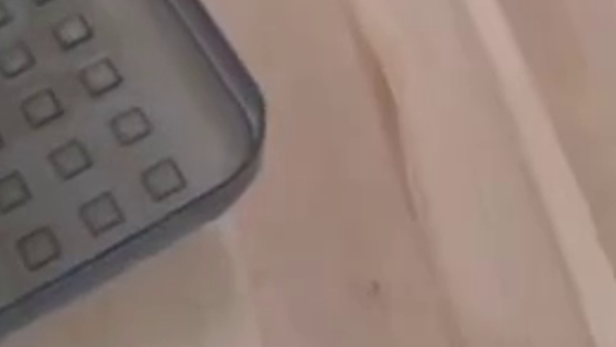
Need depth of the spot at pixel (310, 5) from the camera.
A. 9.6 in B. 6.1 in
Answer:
A
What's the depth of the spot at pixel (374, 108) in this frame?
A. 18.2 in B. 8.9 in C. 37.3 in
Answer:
B
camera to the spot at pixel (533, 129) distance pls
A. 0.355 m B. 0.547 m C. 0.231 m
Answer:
C
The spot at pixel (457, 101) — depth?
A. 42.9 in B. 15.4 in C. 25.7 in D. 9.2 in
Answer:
D
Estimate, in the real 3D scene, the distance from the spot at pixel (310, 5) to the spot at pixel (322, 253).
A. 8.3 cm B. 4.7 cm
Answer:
A
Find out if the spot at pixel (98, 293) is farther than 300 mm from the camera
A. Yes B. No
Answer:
B
